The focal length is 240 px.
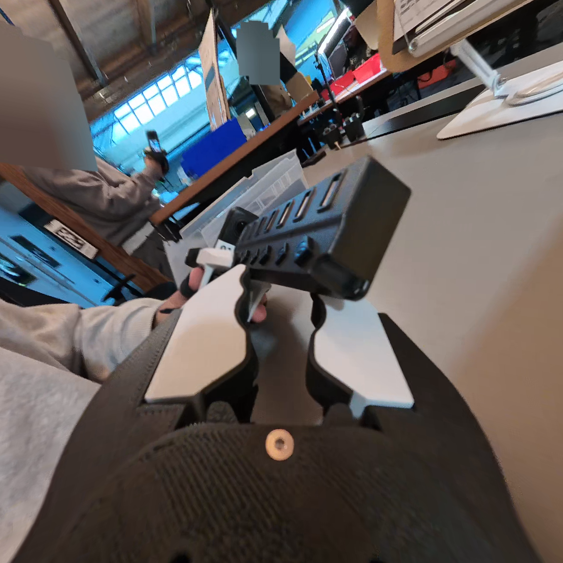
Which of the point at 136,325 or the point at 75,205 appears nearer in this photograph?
the point at 136,325

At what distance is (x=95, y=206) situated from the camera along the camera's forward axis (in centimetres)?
100.5

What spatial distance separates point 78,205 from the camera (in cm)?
102.6

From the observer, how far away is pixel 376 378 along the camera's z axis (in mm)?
69

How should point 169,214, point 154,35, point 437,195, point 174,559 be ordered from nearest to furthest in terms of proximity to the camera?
point 174,559 → point 437,195 → point 169,214 → point 154,35

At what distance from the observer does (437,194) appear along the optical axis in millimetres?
294

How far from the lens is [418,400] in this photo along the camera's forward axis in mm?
64

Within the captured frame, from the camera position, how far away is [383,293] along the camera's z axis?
22.9 cm

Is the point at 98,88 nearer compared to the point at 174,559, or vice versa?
the point at 174,559

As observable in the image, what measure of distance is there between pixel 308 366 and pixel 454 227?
0.803ft

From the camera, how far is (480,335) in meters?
0.157

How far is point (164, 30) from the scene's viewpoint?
186.56 inches

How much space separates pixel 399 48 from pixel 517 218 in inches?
12.37

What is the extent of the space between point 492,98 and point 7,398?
0.731 metres

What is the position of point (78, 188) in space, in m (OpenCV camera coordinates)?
(-0.826, -0.380, 0.961)

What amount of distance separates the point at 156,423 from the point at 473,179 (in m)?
0.370

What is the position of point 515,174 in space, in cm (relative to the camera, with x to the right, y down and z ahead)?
(24.2, -11.1, 24.5)

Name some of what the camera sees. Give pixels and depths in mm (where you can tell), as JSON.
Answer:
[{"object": "clear plastic container", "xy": [274, 182]}, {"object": "beige table", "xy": [456, 274], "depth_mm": 200}, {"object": "hub", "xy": [322, 231], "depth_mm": 85}]
